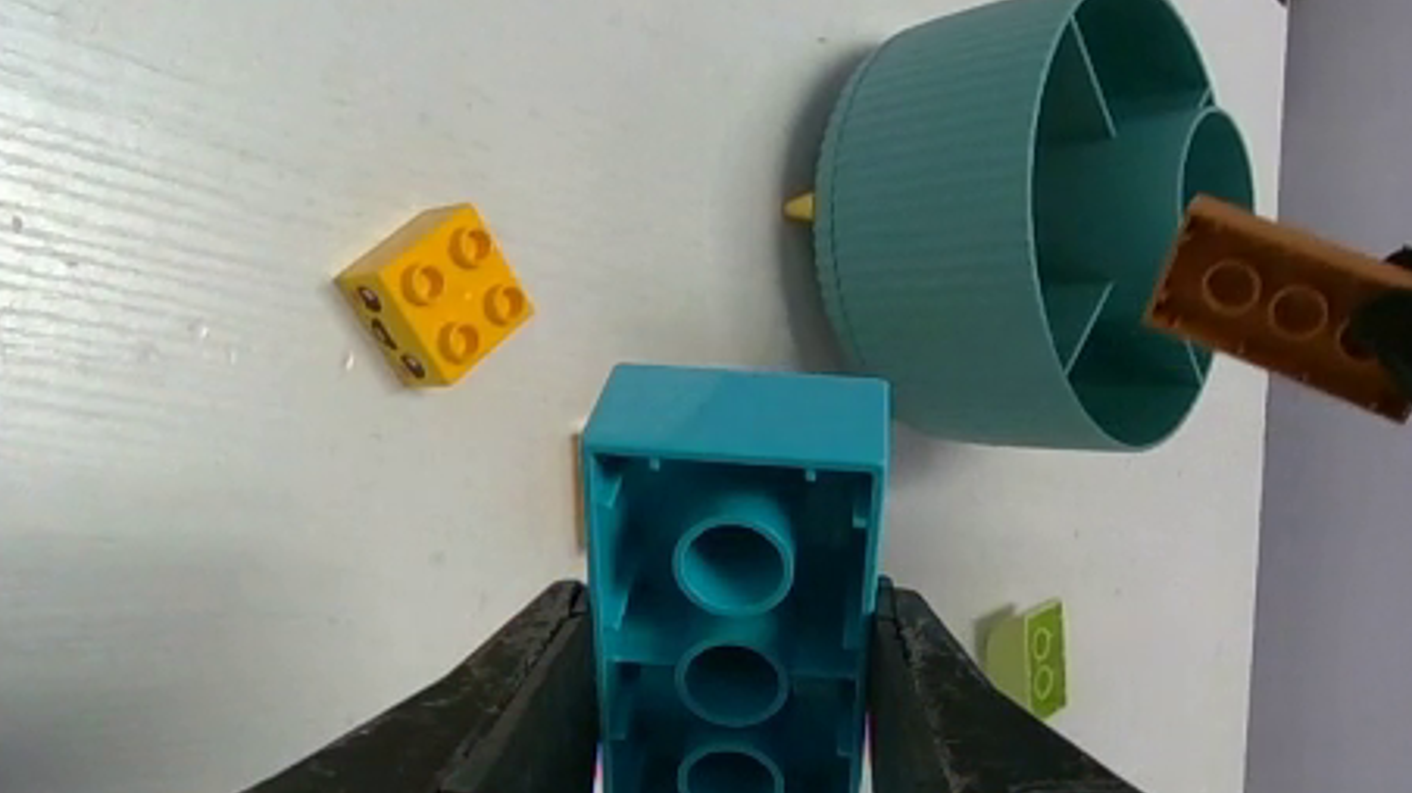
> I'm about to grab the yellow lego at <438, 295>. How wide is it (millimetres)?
Something like 35mm.
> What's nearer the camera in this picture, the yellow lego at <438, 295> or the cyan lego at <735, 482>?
The cyan lego is the nearer one.
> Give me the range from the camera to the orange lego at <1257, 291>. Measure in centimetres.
Around 27.6cm.
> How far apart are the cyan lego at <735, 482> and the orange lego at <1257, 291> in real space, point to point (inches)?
approx 7.3in
